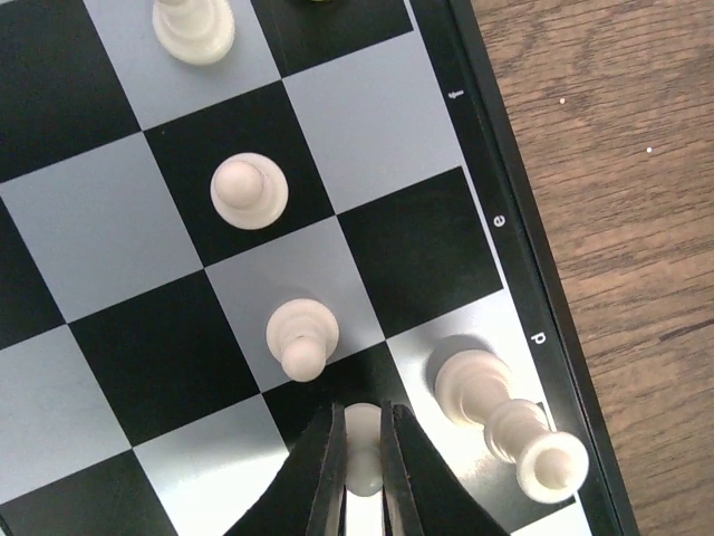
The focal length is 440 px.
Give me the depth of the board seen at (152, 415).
Roughly 9.9 cm from the viewpoint.
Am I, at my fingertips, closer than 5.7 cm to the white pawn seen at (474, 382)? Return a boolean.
True
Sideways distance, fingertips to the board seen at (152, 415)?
Best guess: 4.9 cm left.
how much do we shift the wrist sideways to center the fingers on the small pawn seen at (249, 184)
Close to 2.0 cm left.
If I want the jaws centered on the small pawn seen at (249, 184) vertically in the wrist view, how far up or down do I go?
It's 5.4 cm up.
